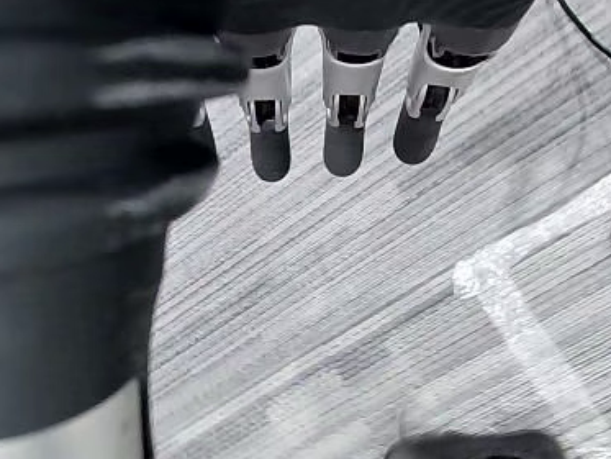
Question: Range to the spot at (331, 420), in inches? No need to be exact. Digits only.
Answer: 23

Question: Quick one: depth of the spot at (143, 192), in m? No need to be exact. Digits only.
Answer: 0.06

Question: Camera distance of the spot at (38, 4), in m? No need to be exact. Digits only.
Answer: 0.04

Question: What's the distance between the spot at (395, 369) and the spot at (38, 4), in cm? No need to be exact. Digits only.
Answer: 56

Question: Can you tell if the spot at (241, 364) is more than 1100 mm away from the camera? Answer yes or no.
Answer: no

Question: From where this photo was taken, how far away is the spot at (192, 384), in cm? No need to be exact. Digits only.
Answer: 65

